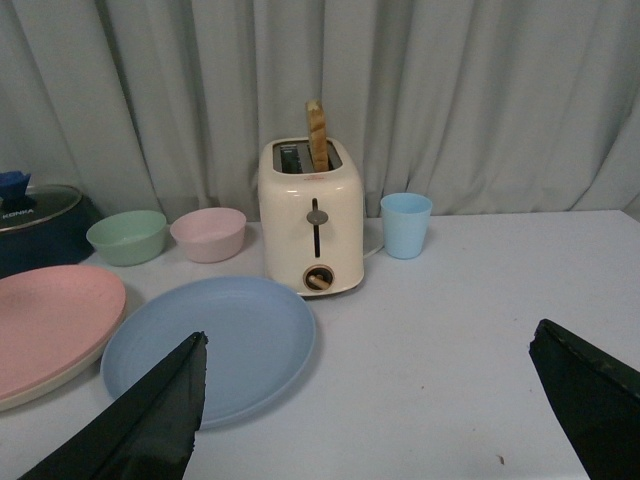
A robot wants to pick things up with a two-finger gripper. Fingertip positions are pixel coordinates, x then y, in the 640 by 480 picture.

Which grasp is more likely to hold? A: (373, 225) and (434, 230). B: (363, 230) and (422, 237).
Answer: A

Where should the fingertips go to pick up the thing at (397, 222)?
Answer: [[373, 224], [433, 231]]

